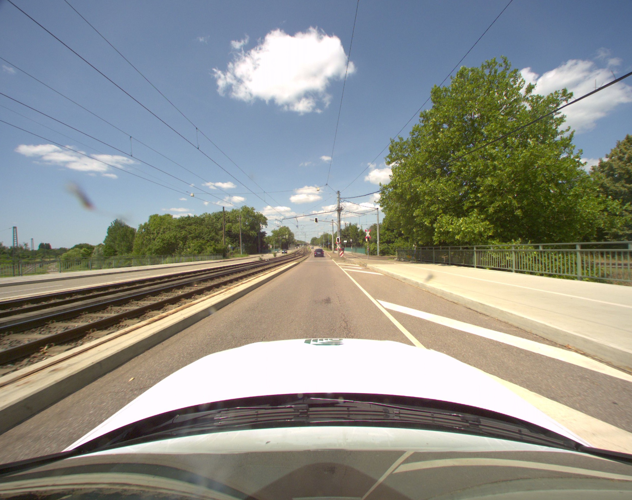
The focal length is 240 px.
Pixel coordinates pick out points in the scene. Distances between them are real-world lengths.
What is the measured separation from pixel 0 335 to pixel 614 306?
11277 millimetres

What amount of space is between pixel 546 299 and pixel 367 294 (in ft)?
14.6

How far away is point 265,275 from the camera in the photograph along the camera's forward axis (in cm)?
1246

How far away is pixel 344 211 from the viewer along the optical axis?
38.3 m

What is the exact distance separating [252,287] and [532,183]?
51.4 ft

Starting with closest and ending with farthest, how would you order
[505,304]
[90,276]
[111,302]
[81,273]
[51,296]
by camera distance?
[505,304]
[111,302]
[51,296]
[90,276]
[81,273]

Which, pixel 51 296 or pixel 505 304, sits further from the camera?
pixel 51 296

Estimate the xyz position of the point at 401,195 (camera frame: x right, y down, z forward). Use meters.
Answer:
(5.98, -3.88, 17.51)

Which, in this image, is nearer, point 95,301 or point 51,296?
point 95,301

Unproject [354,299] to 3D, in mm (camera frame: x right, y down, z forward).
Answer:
(1039, 1535, 7228)

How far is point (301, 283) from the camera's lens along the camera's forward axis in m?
10.8

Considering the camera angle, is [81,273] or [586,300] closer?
[586,300]

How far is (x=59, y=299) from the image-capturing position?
766cm

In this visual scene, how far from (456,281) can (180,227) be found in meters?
58.8

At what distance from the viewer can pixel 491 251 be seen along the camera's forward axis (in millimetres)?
12841

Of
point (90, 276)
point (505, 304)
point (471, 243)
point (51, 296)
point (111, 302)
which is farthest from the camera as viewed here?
point (90, 276)

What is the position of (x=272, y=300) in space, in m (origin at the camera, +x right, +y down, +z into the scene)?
(-1.44, 1.55, 7.16)

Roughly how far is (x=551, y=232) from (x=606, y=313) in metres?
13.9

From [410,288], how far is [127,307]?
8.96 meters

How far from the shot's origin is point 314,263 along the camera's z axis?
26.1 m

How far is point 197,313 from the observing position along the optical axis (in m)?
5.25

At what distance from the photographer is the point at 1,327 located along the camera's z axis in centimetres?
459

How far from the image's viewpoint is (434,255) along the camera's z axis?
17644 mm
